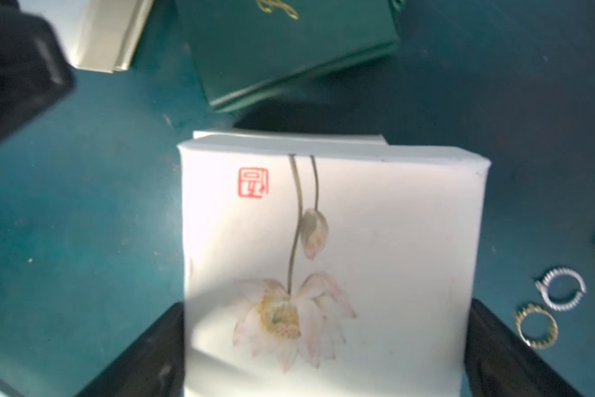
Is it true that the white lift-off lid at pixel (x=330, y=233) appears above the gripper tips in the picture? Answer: Yes.
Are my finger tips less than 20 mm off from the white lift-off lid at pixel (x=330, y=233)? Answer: No.
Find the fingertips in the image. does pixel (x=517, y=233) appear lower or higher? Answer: Higher.
